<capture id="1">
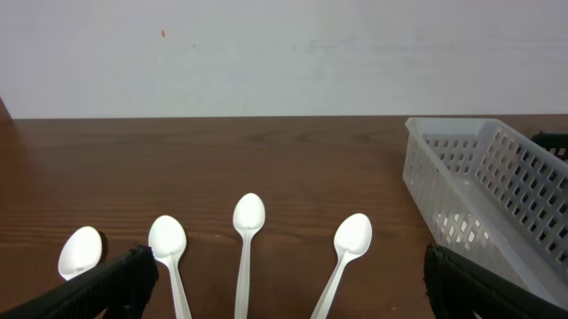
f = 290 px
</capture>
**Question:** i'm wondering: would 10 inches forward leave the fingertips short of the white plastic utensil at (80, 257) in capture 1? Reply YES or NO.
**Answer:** NO

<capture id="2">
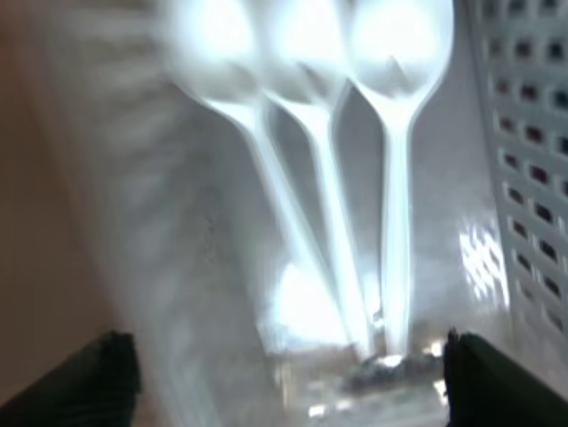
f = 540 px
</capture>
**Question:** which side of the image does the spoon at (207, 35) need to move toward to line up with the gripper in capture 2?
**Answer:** right

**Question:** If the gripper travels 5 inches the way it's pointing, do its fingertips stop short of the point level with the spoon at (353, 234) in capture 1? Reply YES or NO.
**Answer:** YES

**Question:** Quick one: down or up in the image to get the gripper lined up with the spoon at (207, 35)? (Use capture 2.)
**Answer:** up

